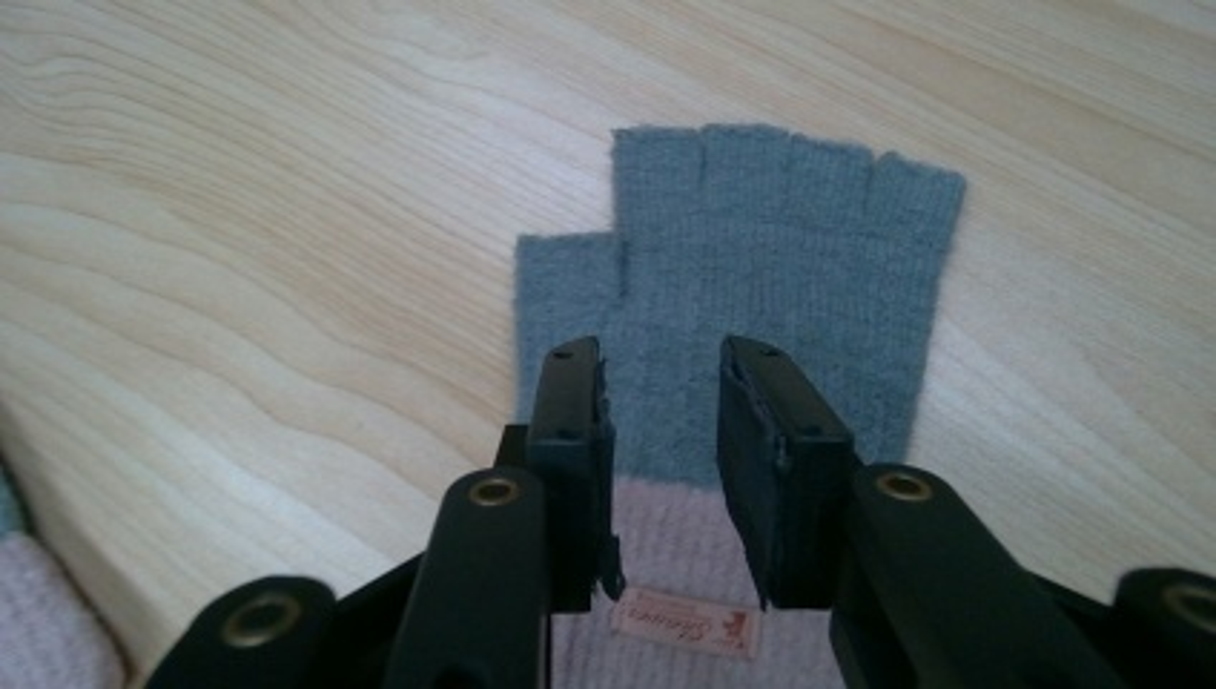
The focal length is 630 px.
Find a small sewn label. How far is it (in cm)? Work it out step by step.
Location: (698, 624)
Opposite edges: (615, 610), (759, 636)
Apparent size = √((759 − 615)² + (636 − 610)²) = 146 px
Actual size ≈ 3.5 cm
Distance from the camera = focal length × actual size ÷ apparent size = 630 × 3.5 ÷ 146 = 15.1 cm
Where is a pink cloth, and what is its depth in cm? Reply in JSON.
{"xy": [55, 650], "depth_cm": 14.9}
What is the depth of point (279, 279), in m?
0.185
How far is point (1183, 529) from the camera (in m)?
0.145
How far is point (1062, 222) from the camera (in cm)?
16.5
